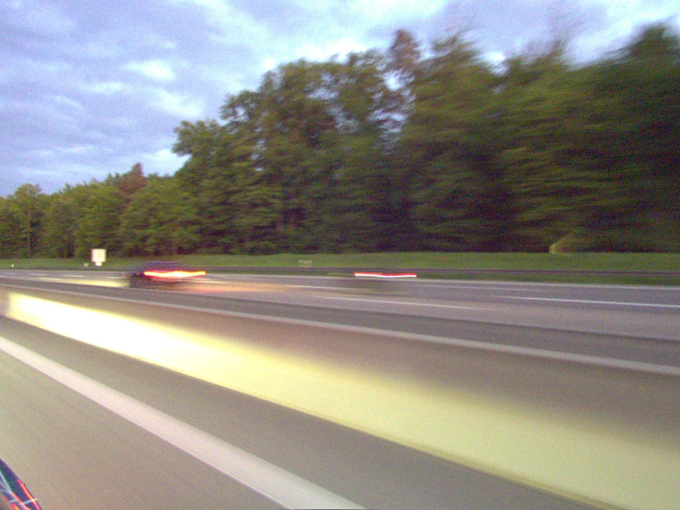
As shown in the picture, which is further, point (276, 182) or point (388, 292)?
point (276, 182)

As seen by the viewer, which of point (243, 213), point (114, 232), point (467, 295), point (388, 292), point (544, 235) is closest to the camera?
point (467, 295)

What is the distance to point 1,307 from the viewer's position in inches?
466

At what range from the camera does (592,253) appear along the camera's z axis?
107 ft

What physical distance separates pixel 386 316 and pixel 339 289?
939cm

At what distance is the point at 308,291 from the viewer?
19576mm

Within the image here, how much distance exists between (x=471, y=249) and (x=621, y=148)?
13661 millimetres

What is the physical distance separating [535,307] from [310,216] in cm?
4732

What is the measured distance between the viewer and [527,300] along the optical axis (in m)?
14.5

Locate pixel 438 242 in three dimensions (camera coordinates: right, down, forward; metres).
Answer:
(9.30, -1.21, 40.47)

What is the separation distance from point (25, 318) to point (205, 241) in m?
64.2

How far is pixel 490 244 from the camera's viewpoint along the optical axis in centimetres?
4339

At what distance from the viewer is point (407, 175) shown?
47.4 meters

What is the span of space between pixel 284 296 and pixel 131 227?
58.1 m

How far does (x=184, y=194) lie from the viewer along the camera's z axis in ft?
247

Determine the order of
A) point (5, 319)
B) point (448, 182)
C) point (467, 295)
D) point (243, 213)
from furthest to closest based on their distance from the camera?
point (243, 213), point (448, 182), point (467, 295), point (5, 319)

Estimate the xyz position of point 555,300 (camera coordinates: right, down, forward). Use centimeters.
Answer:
(718, 148, 1434)

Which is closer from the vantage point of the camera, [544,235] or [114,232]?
[544,235]

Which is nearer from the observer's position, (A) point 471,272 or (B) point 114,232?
(A) point 471,272

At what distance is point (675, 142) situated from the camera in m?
29.9

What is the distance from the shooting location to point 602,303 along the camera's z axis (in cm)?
1318

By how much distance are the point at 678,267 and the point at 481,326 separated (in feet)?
68.3

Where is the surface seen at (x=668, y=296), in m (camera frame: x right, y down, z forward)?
(11.52, 1.39, 15.16)
